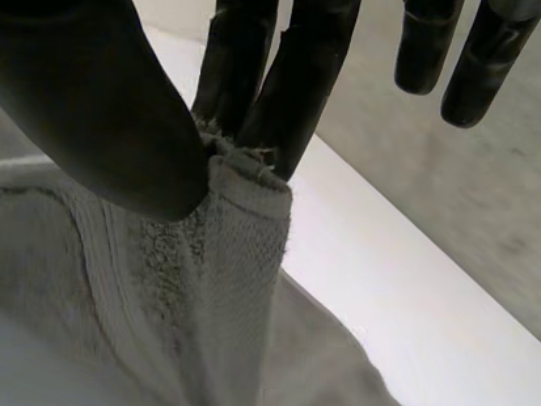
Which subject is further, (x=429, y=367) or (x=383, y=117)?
(x=383, y=117)

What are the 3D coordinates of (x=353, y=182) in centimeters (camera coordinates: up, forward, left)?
(3.1, 82.6, -13.0)

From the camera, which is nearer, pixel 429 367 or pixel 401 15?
pixel 429 367

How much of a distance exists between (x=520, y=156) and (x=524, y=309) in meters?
0.199

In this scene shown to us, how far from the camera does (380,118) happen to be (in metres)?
0.849

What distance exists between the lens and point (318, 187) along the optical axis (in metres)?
0.742

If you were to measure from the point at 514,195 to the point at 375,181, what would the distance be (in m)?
0.224

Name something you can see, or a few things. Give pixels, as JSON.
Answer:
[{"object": "towel", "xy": [186, 308]}]

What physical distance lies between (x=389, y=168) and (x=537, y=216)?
238mm

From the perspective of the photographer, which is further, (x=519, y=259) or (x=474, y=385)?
(x=519, y=259)

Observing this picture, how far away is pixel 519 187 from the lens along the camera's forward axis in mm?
680

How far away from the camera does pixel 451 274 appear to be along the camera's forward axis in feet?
2.305

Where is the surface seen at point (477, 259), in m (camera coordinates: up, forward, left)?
(-0.079, 0.716, -0.286)

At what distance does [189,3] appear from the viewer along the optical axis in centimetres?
107.9

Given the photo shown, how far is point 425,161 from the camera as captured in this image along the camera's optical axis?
786mm

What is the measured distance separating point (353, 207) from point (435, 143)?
163 millimetres

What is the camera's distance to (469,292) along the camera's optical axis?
0.679m

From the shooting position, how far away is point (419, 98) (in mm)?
796
